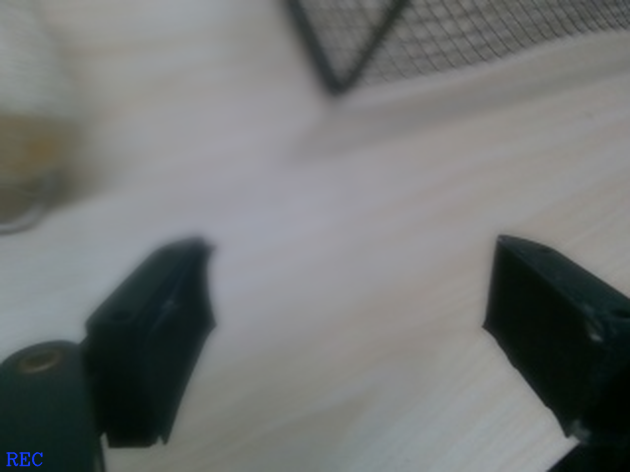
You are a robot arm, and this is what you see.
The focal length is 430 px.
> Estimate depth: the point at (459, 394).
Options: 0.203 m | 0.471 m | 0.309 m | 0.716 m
0.203 m
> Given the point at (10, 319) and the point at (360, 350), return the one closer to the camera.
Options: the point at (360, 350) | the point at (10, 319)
the point at (10, 319)
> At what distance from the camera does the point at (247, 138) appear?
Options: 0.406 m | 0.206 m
0.206 m
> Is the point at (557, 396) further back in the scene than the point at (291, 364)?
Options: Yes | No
No
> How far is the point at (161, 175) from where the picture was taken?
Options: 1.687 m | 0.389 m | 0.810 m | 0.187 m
0.187 m
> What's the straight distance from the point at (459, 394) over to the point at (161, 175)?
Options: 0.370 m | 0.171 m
0.171 m
